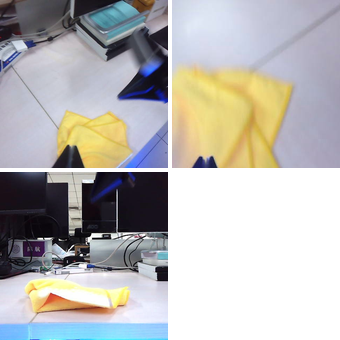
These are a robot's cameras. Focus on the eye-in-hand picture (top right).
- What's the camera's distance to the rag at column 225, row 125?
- 29.6 centimetres
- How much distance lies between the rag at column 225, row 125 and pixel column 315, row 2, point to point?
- 22.6 centimetres
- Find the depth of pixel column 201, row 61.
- 33.5 centimetres
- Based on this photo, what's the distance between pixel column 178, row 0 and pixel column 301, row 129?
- 26.8 centimetres
